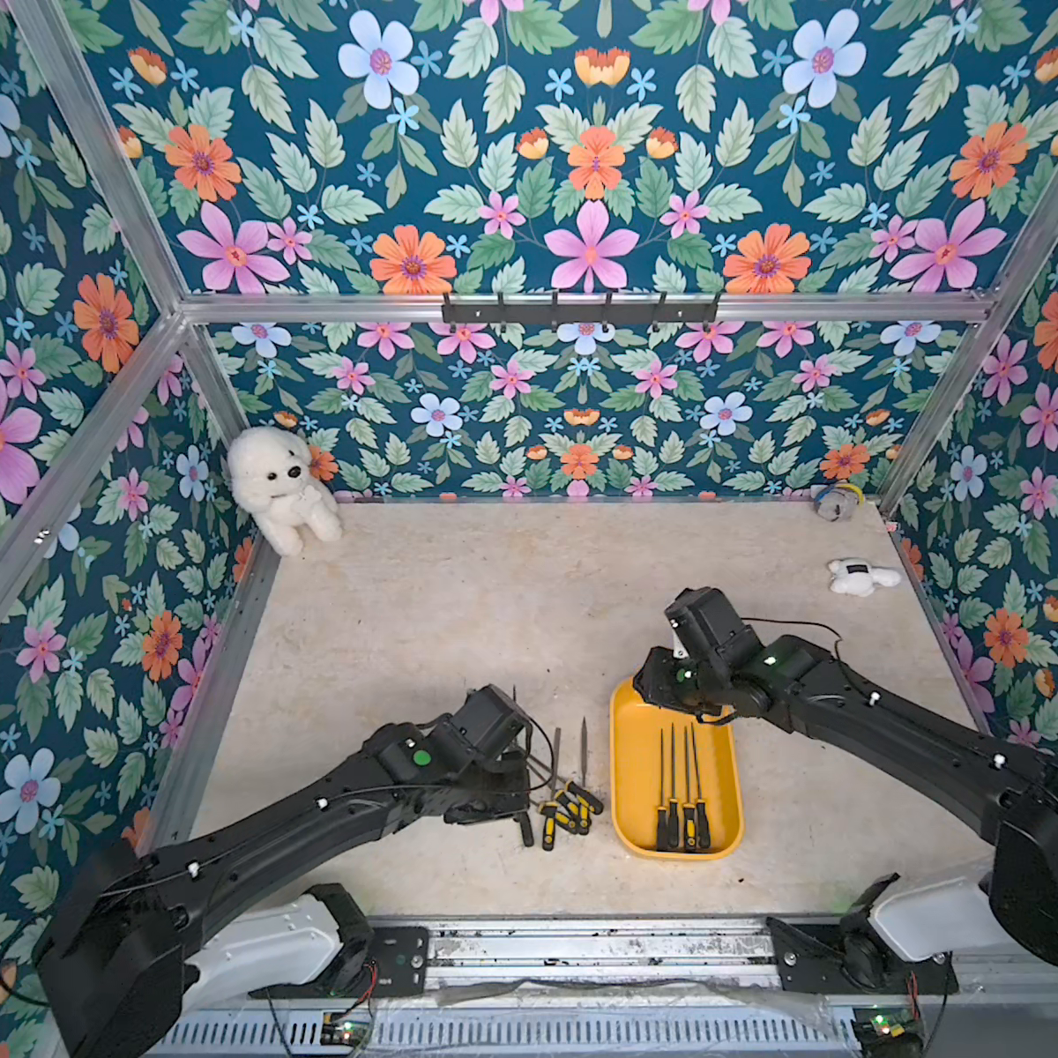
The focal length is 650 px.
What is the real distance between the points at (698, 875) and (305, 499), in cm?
83.4
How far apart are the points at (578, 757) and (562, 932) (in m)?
0.218
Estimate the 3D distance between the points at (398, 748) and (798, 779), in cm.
59.1
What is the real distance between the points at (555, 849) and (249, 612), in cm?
65.0
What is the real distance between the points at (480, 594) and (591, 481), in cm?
32.2
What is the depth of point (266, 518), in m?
1.102
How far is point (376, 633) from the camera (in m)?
1.051
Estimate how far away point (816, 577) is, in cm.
111.6
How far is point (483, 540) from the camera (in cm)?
117.6
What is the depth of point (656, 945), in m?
0.769
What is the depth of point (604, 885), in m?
0.810
